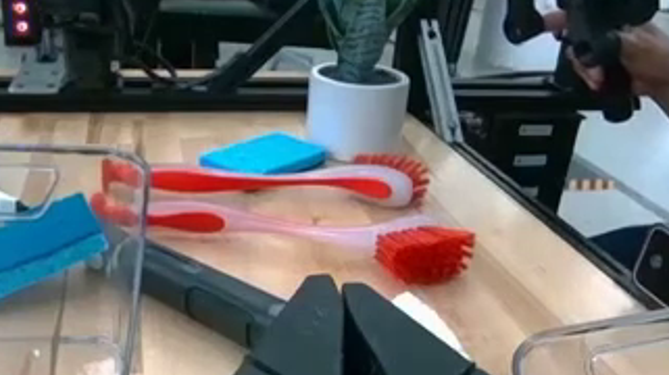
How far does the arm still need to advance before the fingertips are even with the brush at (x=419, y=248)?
311 millimetres
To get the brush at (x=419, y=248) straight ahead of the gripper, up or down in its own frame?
down
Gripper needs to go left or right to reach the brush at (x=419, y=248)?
right
